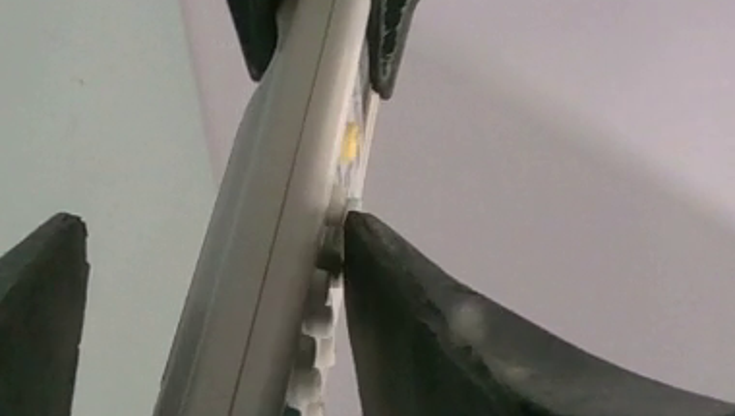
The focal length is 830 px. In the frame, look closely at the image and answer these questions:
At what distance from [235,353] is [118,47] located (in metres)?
0.611

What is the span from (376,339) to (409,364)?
17 millimetres

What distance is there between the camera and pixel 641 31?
0.768 meters

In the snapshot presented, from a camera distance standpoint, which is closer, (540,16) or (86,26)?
(86,26)

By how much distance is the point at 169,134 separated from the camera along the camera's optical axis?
771 mm

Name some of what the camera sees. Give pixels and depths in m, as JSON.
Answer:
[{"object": "remote", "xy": [269, 300], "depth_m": 0.125}]

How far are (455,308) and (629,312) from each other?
2.622 ft

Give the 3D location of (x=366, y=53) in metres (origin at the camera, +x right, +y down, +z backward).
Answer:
(-0.001, -0.032, -0.170)

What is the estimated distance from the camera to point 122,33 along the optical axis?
0.685m

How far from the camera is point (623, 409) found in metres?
0.067

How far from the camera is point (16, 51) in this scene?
1.713 ft

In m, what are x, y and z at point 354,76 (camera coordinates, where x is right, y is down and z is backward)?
(-0.003, -0.024, -0.154)

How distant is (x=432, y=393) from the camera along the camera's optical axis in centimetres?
8.9

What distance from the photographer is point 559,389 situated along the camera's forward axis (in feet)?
0.249

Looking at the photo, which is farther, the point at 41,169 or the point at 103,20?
the point at 103,20

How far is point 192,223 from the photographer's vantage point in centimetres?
81.2

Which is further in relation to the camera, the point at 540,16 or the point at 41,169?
the point at 540,16

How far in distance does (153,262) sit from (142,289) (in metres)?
0.035
